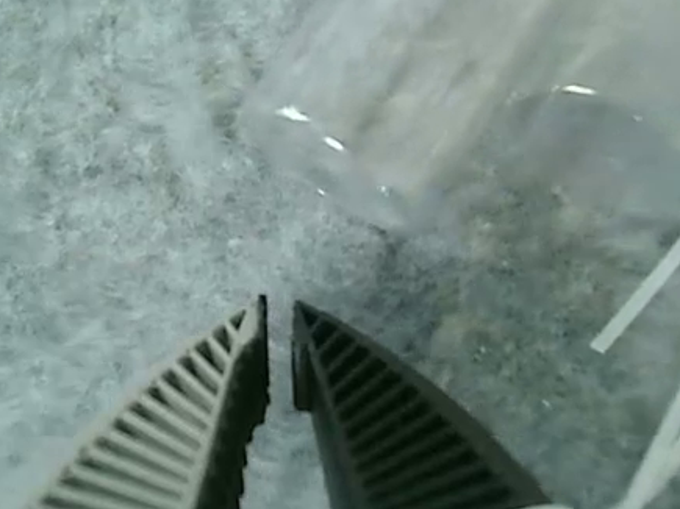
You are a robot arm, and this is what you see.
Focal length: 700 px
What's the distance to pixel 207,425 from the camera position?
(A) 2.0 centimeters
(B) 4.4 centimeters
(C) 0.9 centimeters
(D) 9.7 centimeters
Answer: D
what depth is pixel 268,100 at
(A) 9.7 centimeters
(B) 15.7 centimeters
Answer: B
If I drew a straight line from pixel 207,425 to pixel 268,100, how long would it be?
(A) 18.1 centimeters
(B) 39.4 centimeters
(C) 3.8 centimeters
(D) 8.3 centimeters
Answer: D
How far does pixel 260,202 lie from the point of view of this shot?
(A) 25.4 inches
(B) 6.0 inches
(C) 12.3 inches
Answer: B
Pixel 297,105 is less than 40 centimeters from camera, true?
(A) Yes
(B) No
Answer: A
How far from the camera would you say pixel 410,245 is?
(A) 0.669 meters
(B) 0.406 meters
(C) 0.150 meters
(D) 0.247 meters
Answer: C
